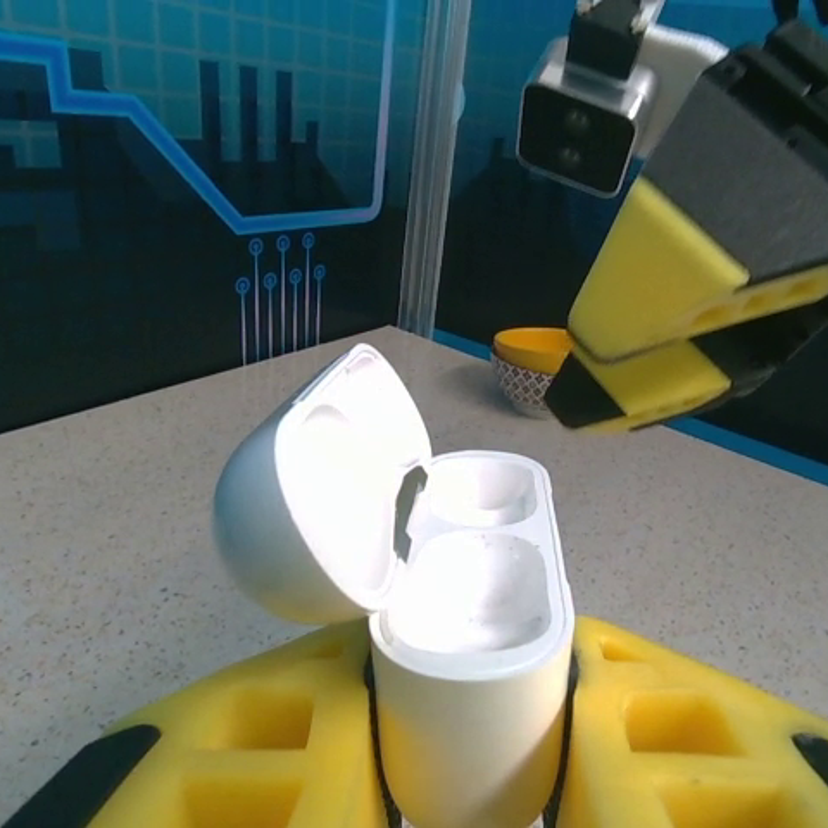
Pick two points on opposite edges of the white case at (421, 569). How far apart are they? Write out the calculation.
Physical size ~ 4.6 cm
Edge pixels: (296, 395), (557, 758)
Size in the image = sqrt((557 - 296)**2 + (758 - 395)**2) = 447 px
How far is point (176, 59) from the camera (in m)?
0.57
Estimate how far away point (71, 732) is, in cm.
31.4
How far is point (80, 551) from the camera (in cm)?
43.0
